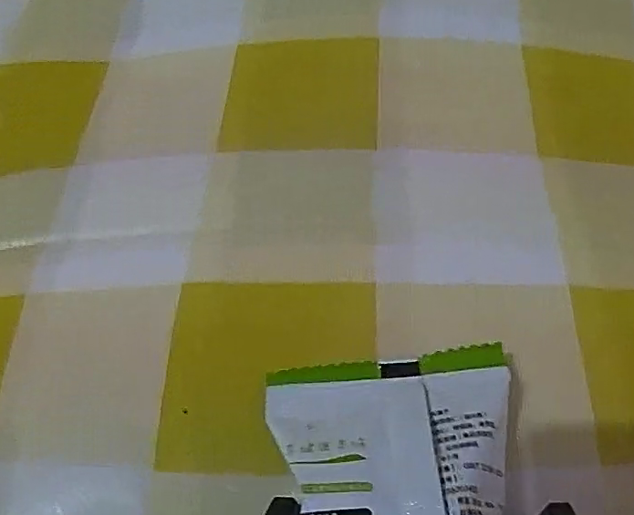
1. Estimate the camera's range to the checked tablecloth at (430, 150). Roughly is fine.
7 in
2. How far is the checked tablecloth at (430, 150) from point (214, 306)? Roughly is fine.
3 in
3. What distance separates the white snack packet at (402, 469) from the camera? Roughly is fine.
4 in
